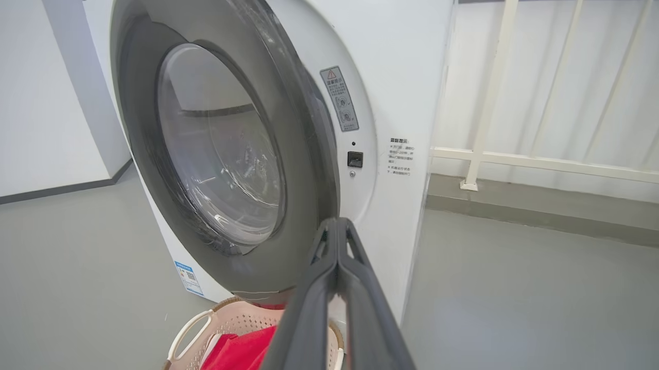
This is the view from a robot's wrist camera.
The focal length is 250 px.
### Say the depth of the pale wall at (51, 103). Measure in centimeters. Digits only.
141.7

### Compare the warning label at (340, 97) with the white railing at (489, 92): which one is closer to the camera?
warning label

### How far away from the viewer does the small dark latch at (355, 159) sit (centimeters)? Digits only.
36.2

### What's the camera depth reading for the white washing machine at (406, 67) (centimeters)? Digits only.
27.2

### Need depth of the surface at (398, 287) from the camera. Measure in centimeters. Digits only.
41.2

